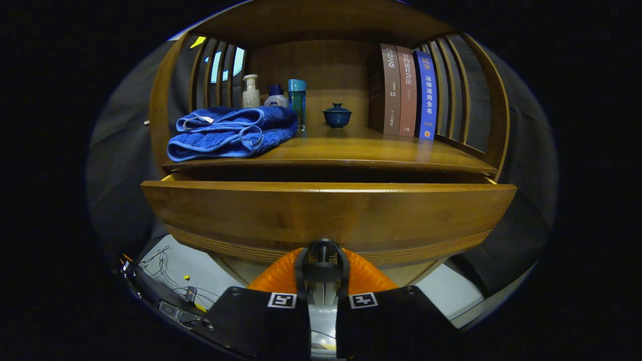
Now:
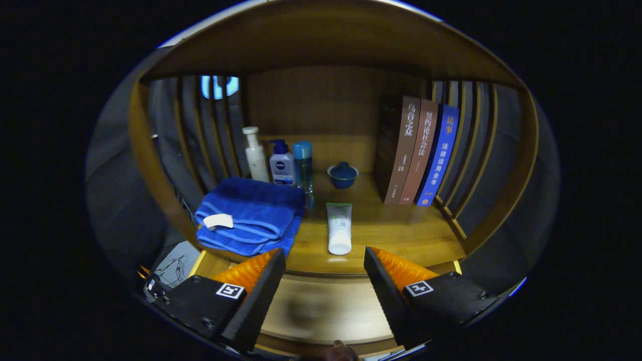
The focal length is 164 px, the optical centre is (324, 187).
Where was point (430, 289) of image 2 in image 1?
on the gripper
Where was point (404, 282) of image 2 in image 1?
on the gripper
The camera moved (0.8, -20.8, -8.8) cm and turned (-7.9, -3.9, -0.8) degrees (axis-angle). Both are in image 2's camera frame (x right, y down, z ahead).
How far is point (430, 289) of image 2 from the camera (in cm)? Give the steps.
In image 1: it moves with the camera, so can't triangulate
Depth ≈ 5.6 cm
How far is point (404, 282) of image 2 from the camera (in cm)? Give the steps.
In image 1: it moves with the camera, so can't triangulate
Depth ≈ 7.7 cm
